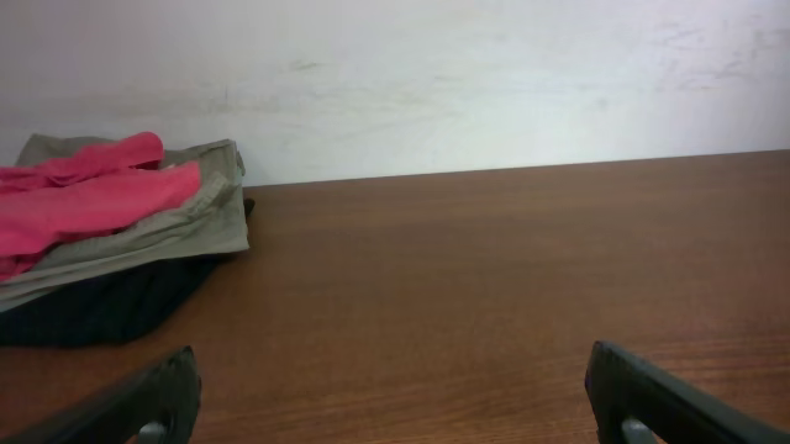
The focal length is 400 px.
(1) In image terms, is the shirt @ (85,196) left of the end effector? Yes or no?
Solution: Yes
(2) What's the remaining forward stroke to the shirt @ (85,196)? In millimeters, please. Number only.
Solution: 289
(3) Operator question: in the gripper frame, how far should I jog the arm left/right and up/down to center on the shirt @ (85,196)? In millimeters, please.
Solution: left by 304, down by 76
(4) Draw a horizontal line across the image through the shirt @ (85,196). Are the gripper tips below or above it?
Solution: Below
